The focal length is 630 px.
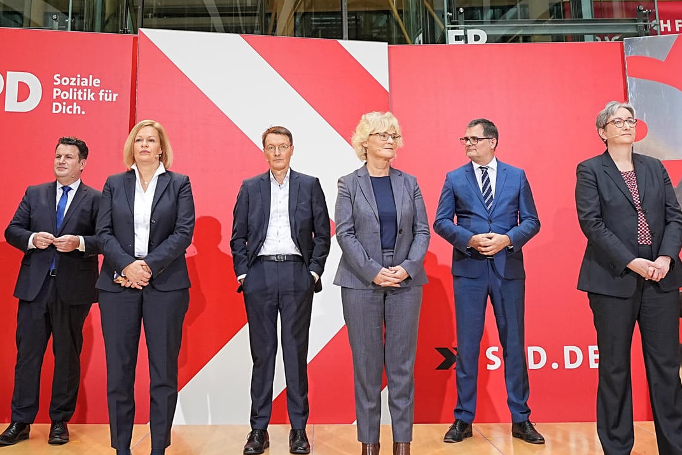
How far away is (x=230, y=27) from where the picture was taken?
5.60 metres

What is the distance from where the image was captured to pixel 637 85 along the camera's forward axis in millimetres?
4490

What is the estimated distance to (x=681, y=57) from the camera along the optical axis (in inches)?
175

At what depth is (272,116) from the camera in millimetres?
4608

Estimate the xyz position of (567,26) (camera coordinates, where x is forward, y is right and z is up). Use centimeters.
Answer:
(513, 188, 167)

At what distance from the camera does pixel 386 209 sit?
3.07m

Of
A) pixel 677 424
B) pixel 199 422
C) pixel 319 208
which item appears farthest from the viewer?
pixel 199 422

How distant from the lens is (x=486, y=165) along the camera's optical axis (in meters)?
3.79

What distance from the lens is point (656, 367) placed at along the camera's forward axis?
2.92 m

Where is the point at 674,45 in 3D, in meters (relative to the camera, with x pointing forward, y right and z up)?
(4.47, 2.43, 1.33)

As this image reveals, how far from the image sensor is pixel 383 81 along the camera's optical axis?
4.67m

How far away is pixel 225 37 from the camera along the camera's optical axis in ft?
15.3

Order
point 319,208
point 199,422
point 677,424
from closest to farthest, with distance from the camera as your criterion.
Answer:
1. point 677,424
2. point 319,208
3. point 199,422

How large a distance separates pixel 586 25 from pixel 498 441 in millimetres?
3449

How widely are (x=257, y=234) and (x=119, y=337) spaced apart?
0.91 metres

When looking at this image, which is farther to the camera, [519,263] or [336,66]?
[336,66]

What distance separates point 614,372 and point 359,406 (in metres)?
1.21

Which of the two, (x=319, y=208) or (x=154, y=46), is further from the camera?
(x=154, y=46)

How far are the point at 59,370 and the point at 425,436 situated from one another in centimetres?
222

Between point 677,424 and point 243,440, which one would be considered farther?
point 243,440

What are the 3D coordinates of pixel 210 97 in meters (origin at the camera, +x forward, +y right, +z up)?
(4.57, -0.92, 0.93)

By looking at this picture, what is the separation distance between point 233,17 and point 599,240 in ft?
13.0

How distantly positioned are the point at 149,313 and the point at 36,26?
3.16 m
